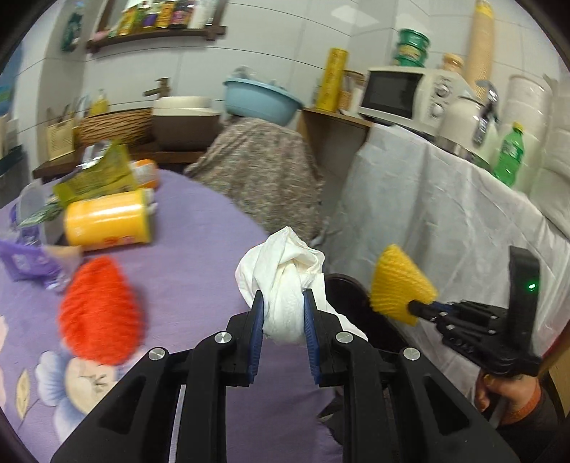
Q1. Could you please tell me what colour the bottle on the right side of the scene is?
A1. The bottle on the right is green.

Q2. From where this photo was taken, how far away is the purple floral table near (199, 232)?
A2. 28.2 centimetres.

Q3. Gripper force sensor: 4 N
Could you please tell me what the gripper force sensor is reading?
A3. The gripper force sensor is reading 4 N.

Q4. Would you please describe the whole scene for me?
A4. The view looks across a cloth-covered table in a cluttered, kitchen-like room, with several objects lying on the left side of the table. A gripper holds something crumpled in the foreground, and another gripper is visible at the right beside a person's hand. Shelves and surfaces in the background hold basins, containers and a microwave.

Q5. Please tell me the depth of the spot at pixel (114, 128) as seen from the camera.
A5. 52.6 centimetres.

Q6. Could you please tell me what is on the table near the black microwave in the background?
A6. The microwave in the background is actually white rather than black, and a metallic container stands beside it.

Q7. Can you tell how far the spot at pixel (174, 196) is from the camera?
A7. 34.1 centimetres.

Q8. Estimate the distance from the camera to the spot at pixel (226, 56).
A8. 82.1 centimetres.

